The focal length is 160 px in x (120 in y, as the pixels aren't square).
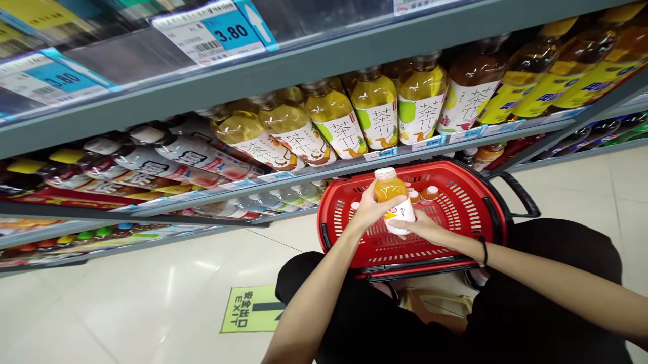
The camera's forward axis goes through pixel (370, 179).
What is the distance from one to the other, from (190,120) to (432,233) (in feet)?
1.747

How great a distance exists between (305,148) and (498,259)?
421mm

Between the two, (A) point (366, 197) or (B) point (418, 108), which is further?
(A) point (366, 197)

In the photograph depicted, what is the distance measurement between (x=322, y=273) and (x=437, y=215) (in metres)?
0.597

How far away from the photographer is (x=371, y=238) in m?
0.714

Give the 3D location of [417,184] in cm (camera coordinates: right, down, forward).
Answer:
(17.7, 2.3, 60.9)

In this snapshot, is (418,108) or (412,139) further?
(412,139)

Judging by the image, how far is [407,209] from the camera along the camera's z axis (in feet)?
1.038

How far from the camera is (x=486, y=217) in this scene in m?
0.430

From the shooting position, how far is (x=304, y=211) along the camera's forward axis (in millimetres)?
757

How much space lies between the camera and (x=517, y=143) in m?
0.512

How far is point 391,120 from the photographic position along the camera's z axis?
299mm

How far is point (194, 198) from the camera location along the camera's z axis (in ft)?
1.381

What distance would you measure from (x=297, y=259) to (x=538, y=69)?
644 millimetres

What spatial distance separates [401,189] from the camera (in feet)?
1.013

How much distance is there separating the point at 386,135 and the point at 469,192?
13.82 inches

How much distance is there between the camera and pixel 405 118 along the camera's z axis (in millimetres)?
296

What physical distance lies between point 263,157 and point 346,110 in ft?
0.654

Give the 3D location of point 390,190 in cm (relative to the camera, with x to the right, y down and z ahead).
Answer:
(3.7, 2.7, 30.7)

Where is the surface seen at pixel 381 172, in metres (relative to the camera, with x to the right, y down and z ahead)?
(0.020, -0.021, 0.307)
